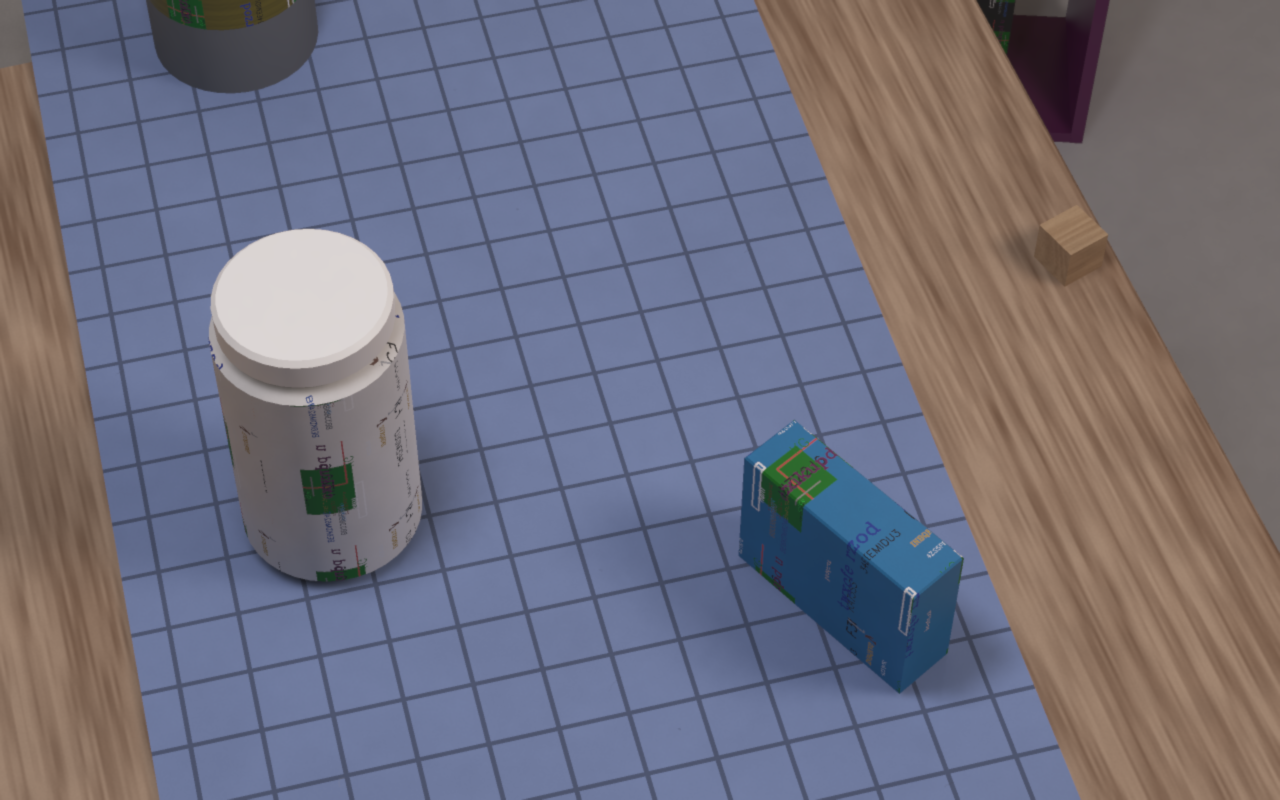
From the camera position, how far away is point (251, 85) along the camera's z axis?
4.070 ft

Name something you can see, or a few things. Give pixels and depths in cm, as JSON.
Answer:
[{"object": "jar", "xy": [317, 403], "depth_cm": 98.2}]

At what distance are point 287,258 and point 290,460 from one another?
75mm

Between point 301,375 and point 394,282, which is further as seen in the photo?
point 394,282

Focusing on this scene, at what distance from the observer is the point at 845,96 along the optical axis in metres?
1.247

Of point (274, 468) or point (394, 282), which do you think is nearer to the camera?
point (274, 468)

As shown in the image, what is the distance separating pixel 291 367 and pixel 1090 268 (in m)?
0.385

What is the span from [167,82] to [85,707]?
1.089 feet

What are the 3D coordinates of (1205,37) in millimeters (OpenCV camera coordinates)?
(538, -345, 2589)

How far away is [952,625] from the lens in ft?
3.499

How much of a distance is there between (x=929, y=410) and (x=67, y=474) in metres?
0.356

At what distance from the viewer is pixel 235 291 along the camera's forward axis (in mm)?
989

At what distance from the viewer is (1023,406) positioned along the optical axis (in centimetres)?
113.7

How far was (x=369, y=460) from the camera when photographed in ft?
3.347

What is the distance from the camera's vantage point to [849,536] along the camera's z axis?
1.011m

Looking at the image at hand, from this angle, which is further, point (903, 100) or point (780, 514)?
point (903, 100)

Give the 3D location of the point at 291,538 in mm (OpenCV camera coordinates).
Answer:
(-134, 53, 1050)

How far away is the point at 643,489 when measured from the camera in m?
1.106
